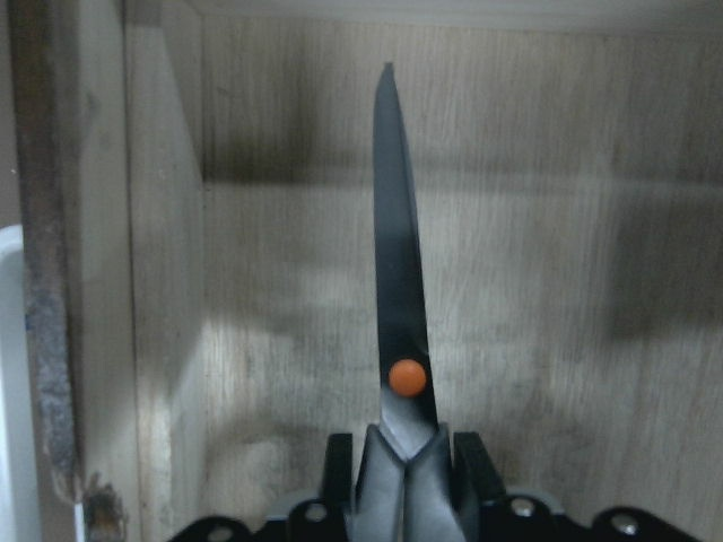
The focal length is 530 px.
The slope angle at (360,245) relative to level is 0 deg.
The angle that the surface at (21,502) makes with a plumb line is 13 deg.
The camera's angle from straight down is 11 deg.
